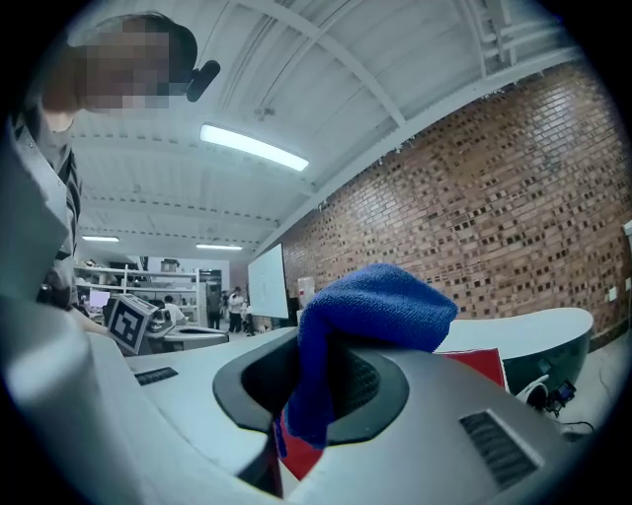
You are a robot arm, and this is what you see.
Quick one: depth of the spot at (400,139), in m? 1.499 meters
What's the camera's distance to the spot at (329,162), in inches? 91.9 inches
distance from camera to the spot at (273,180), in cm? 238.2 centimeters
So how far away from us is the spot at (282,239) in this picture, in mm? 3723 millimeters
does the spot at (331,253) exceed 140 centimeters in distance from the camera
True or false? true
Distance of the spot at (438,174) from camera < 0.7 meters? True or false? false
